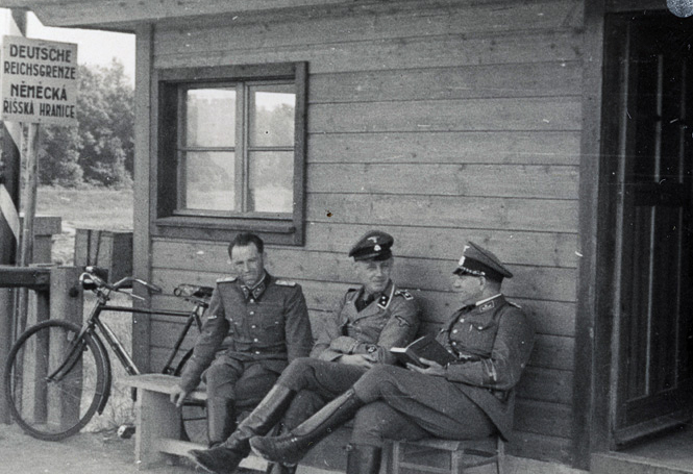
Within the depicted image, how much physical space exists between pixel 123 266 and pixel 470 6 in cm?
317

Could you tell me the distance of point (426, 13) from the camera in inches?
259

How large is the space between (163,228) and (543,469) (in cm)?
310

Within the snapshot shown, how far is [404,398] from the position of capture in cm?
558

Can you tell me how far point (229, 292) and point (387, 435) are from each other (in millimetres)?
1493

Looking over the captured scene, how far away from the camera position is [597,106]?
5899mm

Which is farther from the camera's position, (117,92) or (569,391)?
(117,92)

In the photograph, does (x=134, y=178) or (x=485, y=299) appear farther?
(x=134, y=178)

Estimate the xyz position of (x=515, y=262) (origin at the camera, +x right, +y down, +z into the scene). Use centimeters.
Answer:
(88, 13, 620)

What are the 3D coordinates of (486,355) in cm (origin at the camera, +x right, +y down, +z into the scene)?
(68, 58, 578)

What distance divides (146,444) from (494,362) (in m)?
2.44

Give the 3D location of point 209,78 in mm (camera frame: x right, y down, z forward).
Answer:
(-885, -1027, 7648)

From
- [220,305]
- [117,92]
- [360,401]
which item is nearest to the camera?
[360,401]

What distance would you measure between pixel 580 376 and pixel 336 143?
2.03 metres

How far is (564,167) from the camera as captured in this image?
19.8 feet

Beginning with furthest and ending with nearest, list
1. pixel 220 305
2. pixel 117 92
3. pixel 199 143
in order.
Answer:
pixel 117 92 → pixel 199 143 → pixel 220 305

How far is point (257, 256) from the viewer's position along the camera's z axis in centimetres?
651

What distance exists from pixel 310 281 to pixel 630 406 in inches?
79.1

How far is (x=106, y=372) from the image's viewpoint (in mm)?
7557

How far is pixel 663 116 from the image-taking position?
6564mm

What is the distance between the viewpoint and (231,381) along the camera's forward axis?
20.9ft

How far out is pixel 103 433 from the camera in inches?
315
